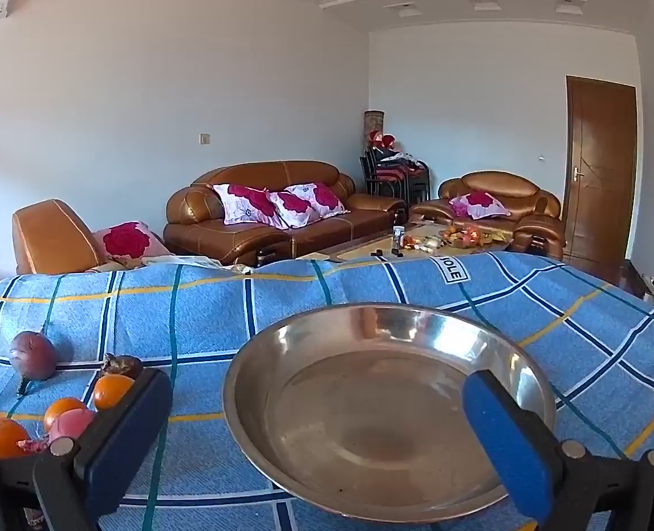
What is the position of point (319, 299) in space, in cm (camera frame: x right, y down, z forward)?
(-0.8, 3.4, 35.1)

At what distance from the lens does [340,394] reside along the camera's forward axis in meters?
0.268

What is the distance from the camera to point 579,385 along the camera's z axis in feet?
0.774

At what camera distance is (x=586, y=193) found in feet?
10.321

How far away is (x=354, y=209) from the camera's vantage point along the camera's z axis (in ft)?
10.962

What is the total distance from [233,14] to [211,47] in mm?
462

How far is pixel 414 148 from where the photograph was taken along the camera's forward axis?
13.676 feet

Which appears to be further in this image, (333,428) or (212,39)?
(212,39)

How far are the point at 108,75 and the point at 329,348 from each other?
2.652 m

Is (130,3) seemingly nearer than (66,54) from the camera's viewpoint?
No

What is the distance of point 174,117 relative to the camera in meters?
2.408

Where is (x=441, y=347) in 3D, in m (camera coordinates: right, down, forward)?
(0.107, 0.077, 0.310)

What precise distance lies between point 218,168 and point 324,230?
1080 mm

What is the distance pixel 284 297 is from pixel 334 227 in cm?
238.1

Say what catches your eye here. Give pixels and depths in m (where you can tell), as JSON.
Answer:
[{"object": "steel bowl", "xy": [256, 426]}, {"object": "low coffee table", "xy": [368, 248]}, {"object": "wooden door", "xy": [598, 175], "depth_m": 3.000}]

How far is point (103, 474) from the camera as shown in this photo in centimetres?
5.8

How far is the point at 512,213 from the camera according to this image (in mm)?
3069

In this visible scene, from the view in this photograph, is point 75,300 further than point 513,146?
No
